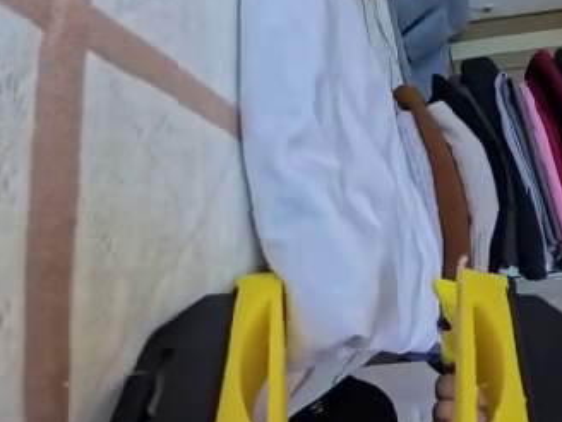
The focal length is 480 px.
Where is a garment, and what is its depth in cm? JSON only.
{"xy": [472, 160], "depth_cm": 72.7}
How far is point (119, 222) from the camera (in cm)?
9.7
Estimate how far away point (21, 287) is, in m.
0.072
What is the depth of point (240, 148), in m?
0.160
